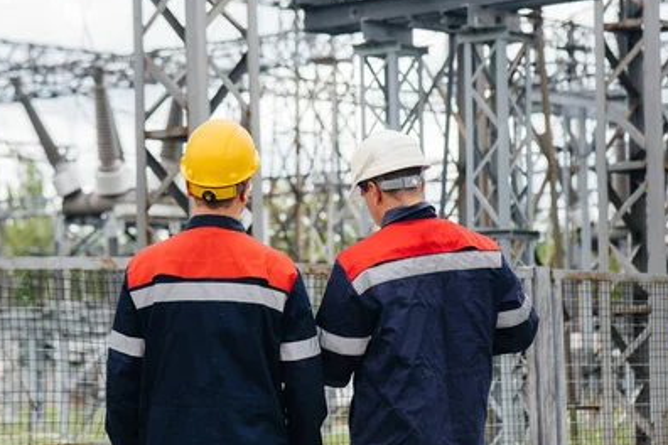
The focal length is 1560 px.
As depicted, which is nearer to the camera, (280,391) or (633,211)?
(280,391)

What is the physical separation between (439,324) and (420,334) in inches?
3.8

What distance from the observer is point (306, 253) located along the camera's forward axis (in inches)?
2235

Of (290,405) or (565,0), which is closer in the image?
(290,405)

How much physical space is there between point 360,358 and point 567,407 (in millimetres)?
3962

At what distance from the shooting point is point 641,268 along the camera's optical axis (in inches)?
624

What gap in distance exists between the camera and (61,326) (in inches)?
304

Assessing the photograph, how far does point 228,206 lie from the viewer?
17.5 ft

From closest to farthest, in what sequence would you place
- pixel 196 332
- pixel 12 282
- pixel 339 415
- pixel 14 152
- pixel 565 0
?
pixel 196 332 → pixel 12 282 → pixel 339 415 → pixel 565 0 → pixel 14 152

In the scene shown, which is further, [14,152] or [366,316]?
[14,152]

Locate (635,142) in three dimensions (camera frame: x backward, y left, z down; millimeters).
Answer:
(-15963, -3074, -818)

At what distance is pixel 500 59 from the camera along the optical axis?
1621 cm

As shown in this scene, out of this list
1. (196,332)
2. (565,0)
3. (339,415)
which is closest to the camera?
(196,332)

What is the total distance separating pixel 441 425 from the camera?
559 cm

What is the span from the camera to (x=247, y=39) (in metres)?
13.1

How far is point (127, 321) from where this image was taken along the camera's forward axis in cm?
523

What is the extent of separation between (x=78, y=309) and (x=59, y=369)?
1.02 feet

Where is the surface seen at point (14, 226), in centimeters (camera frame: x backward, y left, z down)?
(-6589, 1352, 18)

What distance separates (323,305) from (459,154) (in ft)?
41.5

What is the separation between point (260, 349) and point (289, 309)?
0.20 meters

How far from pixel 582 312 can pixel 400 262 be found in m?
4.29

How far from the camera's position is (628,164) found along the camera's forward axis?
15.8 m

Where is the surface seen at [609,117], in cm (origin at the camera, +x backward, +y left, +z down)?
(-1733, -306, -117)
